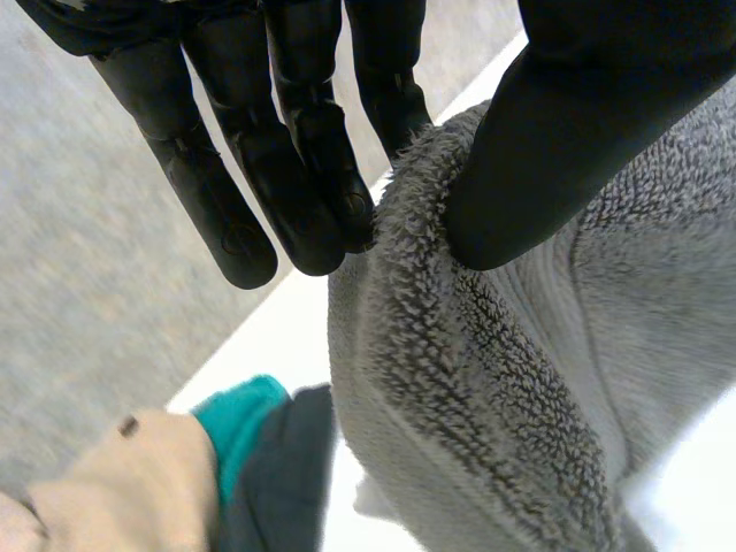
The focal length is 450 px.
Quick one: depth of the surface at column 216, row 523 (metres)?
0.280 m.
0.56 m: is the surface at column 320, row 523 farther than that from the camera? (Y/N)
N.
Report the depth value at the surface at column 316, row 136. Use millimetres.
Maybe 131 mm.
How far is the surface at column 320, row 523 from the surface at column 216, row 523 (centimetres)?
Close to 6.4 cm.
